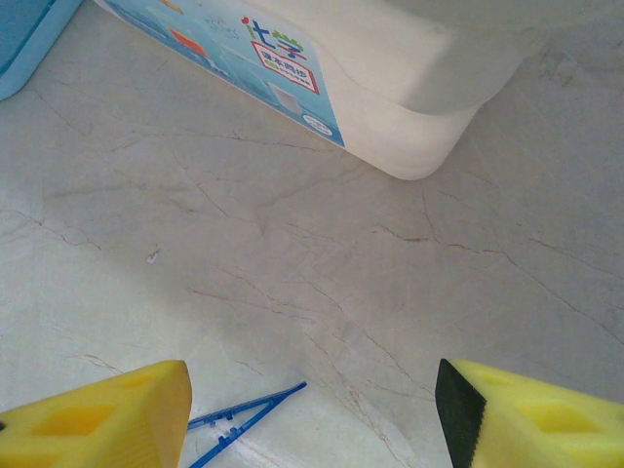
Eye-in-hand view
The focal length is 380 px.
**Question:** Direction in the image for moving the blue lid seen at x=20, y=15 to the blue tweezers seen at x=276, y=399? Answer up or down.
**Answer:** down

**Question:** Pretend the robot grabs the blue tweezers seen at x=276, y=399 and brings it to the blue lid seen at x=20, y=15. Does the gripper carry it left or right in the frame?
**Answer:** left

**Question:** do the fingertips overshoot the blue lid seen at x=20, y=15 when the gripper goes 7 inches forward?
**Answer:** No

